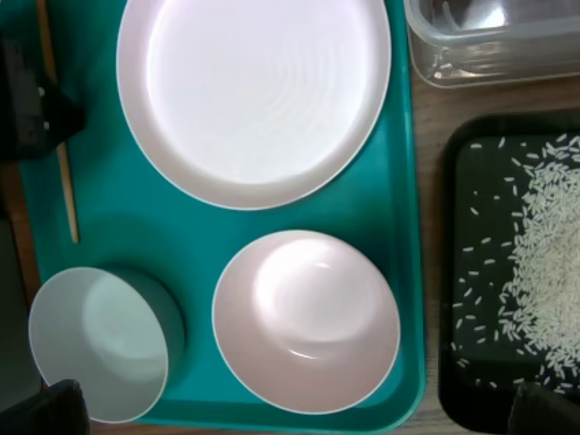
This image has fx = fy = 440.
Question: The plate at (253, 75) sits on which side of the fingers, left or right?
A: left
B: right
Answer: A

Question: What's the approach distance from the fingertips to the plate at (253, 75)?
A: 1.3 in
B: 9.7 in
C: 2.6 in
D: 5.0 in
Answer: B

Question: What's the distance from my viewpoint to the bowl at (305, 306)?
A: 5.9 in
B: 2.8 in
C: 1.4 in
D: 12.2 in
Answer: D

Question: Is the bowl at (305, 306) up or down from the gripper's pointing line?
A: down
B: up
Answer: A

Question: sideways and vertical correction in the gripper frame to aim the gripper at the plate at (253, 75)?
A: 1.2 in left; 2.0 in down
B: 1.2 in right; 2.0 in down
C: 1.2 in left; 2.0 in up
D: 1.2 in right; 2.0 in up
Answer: C

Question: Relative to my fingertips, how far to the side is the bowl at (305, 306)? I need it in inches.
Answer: 0.2 in right

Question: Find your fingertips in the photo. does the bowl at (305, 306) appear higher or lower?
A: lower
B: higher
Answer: B

